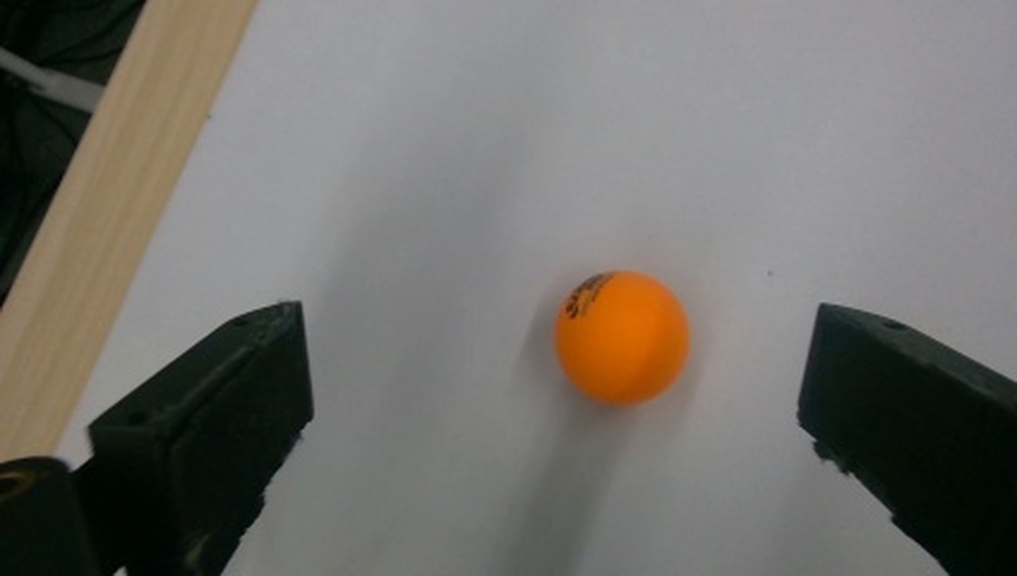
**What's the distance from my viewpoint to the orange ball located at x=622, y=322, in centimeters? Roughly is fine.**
Approximately 14 cm.

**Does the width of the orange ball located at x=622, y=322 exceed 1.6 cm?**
Yes.

